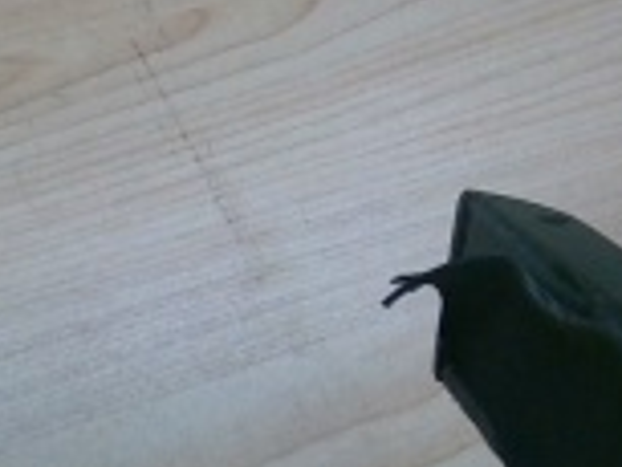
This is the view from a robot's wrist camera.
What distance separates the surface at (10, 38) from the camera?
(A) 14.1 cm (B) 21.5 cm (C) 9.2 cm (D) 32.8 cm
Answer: B
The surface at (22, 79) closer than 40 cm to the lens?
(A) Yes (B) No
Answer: A
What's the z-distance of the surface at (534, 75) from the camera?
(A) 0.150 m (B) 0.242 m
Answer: B
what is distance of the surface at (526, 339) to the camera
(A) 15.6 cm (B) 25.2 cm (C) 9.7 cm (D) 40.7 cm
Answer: C
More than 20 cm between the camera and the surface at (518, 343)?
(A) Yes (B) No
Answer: B
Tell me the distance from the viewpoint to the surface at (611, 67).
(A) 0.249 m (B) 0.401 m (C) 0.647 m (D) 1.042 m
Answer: A
